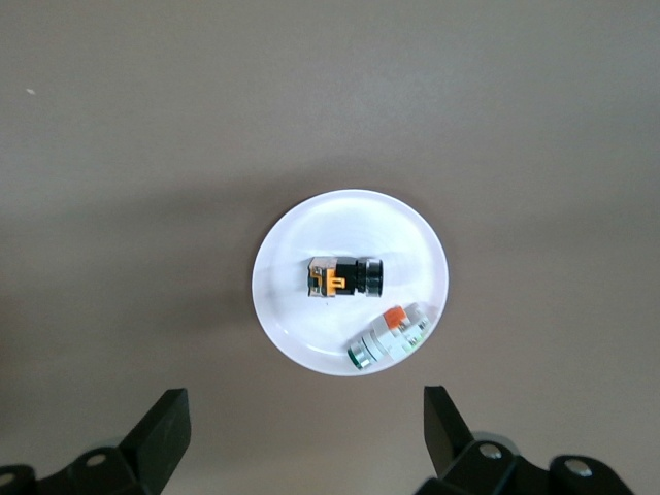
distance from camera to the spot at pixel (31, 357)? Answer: 39.5 cm
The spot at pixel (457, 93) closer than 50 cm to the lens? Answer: yes
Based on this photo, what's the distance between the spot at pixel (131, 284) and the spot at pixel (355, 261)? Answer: 21.6 cm
